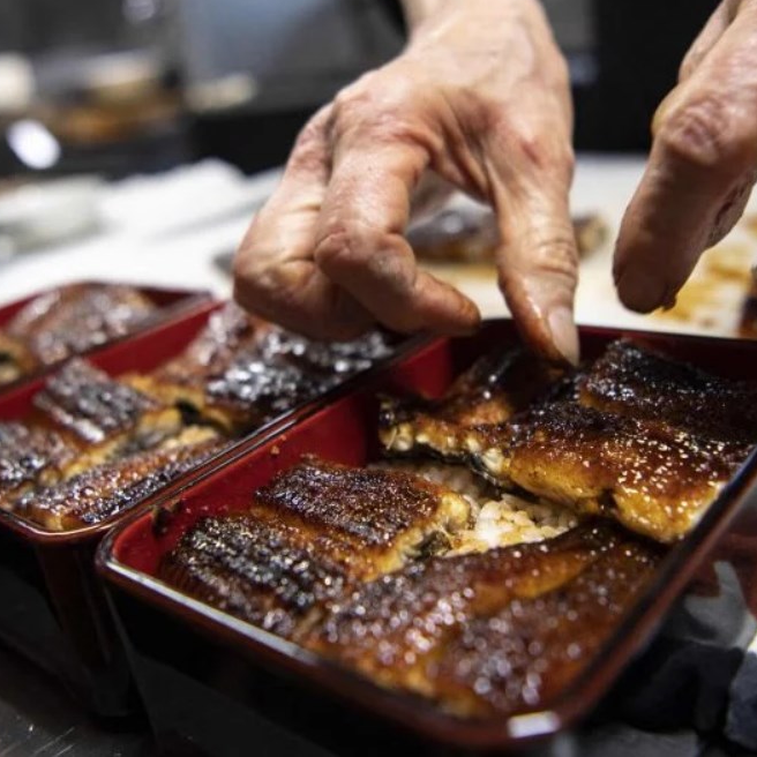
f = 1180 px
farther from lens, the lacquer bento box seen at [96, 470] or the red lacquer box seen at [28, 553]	The lacquer bento box
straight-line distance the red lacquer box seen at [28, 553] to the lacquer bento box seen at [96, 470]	2.4 inches
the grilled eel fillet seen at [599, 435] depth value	13.9 inches
